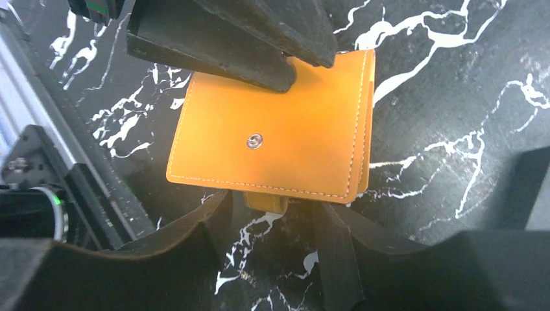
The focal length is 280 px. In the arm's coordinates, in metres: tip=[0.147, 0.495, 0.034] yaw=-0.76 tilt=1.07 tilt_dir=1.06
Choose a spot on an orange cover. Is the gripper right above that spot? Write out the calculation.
Orange cover: at (312, 121)
Going straight down, the gripper lands at: (271, 194)
Gap right in the picture ≈ 0.026 m
Gap up in the picture ≈ 0.033 m
Picture right, in the arm's axes = (cos(yaw), sin(yaw)) = (cos(-0.76), sin(-0.76)) = (0.725, -0.689)
Picture up, in the arm's axes = (-sin(yaw), cos(yaw)) = (0.689, 0.725)
Move = gap right × picture right + gap up × picture up = 0.026 × (0.725, -0.689) + 0.033 × (0.689, 0.725) = (0.042, 0.006) m
Goal = tip + move = (0.147, 0.495) + (0.042, 0.006) = (0.189, 0.501) m
Distance to move = √(0.042² + 0.006²) = 0.042 m
Lined up (within 0.02 m)? 0.042 ≥ 0.02, so no
